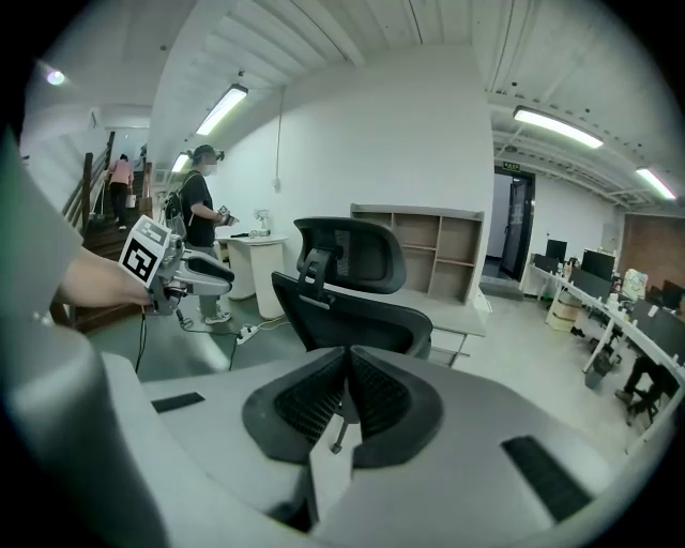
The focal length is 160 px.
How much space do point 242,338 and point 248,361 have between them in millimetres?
242

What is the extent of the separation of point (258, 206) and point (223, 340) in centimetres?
150.7

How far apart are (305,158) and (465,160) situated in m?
1.344

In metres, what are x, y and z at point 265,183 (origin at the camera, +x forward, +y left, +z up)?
(1.608, 0.912, 1.001)

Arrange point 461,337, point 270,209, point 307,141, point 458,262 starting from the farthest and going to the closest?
point 270,209 → point 307,141 → point 458,262 → point 461,337

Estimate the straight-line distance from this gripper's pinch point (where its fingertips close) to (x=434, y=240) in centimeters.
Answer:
114.3

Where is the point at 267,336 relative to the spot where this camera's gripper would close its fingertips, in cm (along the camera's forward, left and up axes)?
(106.2, 62.3, -47.4)

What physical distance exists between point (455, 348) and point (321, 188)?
1.556 m

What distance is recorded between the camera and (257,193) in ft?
5.576

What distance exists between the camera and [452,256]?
1.005 metres

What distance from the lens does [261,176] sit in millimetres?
1611

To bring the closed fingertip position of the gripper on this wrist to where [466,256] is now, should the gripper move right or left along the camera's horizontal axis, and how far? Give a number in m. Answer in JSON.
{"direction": "right", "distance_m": 0.836}

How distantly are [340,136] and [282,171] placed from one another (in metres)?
0.719

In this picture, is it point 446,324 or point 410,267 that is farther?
point 410,267

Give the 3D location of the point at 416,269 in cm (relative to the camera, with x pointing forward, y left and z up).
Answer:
(112.9, -52.2, 1.3)

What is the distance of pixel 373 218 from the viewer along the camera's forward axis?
1.190m

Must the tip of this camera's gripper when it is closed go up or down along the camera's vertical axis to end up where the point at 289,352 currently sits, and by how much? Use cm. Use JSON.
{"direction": "down", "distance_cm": 53.3}

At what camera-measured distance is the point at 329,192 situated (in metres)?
1.332

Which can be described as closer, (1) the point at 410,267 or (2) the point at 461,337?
(2) the point at 461,337

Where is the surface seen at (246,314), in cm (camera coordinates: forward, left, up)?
(139.6, 95.9, -41.9)

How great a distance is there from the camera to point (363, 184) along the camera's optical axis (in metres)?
1.199

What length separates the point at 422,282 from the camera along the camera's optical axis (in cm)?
113.5

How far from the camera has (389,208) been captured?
1.104 meters

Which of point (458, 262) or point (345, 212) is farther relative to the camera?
point (345, 212)

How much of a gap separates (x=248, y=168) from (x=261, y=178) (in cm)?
34.6

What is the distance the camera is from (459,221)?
0.924m

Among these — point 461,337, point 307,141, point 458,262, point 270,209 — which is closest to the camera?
point 461,337
